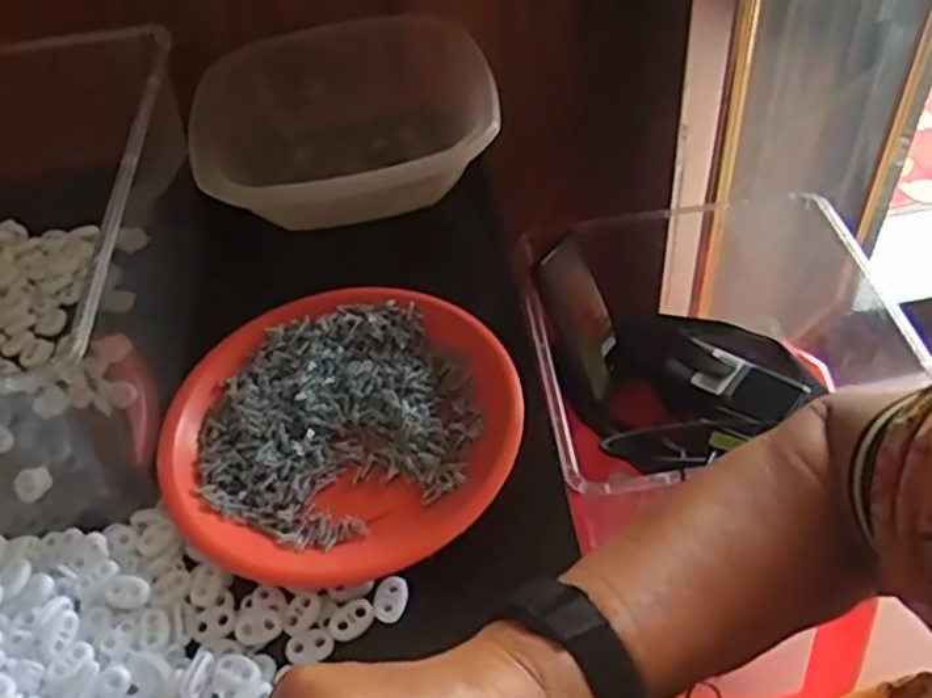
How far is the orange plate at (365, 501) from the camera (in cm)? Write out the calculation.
Edges: (159, 437), (522, 437)
Actual size: about 20.3 cm
Size in the image = 522 - 159 = 363 px
Focal length: about 840 px
Depth = focal length * actual size / size in the image = 840 * 20.3 / 363 = 47.0 cm
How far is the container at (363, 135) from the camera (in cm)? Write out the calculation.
Edges: (188, 153), (499, 98)
Actual size: about 23.1 cm
Size in the image = sqrt((499 - 188)^2 + (153 - 98)^2) = 316 px
Depth = focal length * actual size / size in the image = 840 * 23.1 / 316 = 61.4 cm
